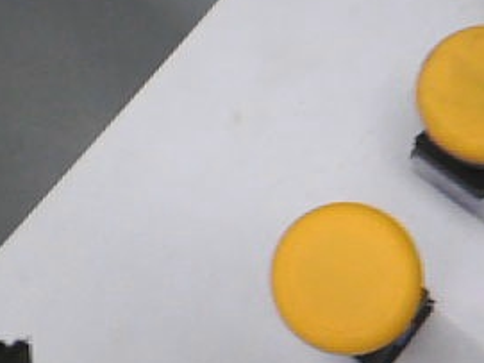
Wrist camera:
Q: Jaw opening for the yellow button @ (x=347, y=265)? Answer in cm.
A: 3.7
